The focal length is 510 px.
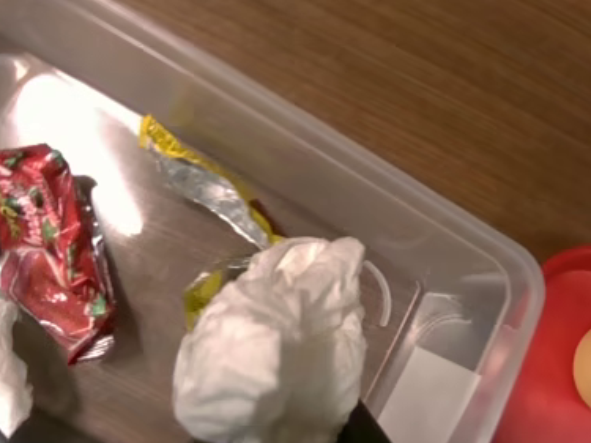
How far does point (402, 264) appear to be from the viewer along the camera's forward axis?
0.931 ft

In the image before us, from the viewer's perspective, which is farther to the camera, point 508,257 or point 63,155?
point 63,155

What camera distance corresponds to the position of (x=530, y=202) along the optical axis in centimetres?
31.1

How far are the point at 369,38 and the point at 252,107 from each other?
14.5 cm

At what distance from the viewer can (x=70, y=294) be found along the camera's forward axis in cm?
24.7

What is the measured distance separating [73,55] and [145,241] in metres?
0.10

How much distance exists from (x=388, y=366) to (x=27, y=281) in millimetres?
193

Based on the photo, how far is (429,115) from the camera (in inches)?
12.22

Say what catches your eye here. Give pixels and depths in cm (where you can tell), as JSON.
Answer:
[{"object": "crumpled white tissue", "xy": [271, 342], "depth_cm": 7.7}, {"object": "red wrapper", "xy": [40, 246], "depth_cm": 25.1}, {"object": "silver-yellow wrapper", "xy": [204, 188], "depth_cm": 25.6}, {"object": "clear tub", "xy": [484, 284]}]

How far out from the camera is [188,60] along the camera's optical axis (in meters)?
0.20

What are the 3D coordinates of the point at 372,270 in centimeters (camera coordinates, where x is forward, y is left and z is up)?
(28.8, -4.3, -2.8)

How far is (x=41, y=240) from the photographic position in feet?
0.83

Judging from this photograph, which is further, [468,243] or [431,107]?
[431,107]

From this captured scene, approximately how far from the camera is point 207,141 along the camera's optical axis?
0.873 feet

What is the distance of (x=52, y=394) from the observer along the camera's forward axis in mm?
263

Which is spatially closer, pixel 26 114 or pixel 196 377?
pixel 196 377

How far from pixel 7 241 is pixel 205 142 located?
0.11m

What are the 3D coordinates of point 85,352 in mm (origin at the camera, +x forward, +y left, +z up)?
(240, 99, -62)
